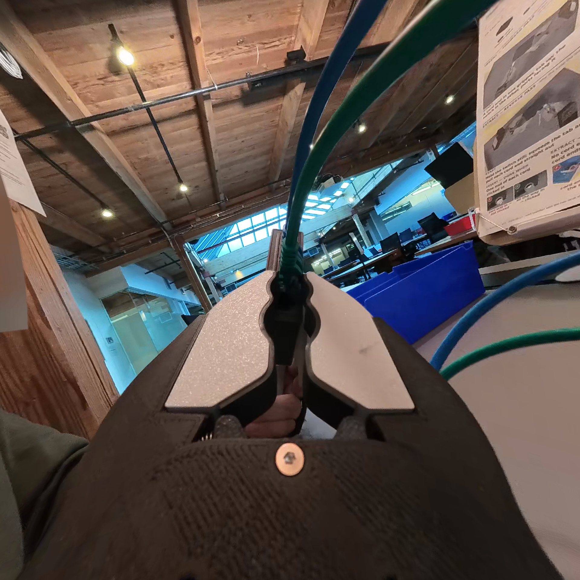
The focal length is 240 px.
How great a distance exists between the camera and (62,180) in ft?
10.390

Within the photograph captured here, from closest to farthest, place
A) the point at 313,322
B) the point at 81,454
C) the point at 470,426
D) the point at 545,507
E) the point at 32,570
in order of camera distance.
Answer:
1. the point at 32,570
2. the point at 470,426
3. the point at 313,322
4. the point at 545,507
5. the point at 81,454

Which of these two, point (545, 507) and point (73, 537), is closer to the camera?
point (73, 537)

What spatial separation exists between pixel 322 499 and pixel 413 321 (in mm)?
403

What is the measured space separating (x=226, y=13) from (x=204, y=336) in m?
3.425

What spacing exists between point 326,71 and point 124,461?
0.116 metres

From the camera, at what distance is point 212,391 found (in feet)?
0.220

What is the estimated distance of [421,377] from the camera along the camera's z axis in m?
0.071

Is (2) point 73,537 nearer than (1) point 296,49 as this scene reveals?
Yes

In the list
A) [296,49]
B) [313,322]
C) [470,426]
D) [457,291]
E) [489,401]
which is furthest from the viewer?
[296,49]

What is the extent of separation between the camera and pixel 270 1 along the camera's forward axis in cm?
232.6

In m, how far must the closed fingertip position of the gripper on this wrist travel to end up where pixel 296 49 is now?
3.887

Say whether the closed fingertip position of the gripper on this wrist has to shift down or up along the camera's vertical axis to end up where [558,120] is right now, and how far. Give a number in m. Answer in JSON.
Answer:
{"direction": "up", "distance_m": 0.215}

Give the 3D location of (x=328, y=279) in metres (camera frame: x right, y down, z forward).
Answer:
(0.711, -0.198, 4.494)

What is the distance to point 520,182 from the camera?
360mm

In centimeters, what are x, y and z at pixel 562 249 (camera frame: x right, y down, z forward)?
(163.5, -24.4, 145.9)

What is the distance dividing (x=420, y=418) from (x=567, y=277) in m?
0.486

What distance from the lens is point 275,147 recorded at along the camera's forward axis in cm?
450.8

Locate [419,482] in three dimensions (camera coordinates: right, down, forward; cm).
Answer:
(2.5, 3.7, 4.7)

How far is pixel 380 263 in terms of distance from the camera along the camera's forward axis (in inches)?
148.83

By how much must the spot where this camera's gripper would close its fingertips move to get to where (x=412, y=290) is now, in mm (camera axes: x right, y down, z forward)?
(202, 9, 256)

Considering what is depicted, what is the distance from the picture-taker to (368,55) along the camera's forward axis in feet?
9.586

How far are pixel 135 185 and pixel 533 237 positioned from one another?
4.288 metres

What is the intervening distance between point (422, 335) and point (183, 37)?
10.893 ft

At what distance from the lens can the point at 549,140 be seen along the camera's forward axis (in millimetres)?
328

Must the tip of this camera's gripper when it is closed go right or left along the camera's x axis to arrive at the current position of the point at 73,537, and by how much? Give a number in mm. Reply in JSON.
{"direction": "left", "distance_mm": 38}

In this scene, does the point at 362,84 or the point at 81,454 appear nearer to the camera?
the point at 362,84
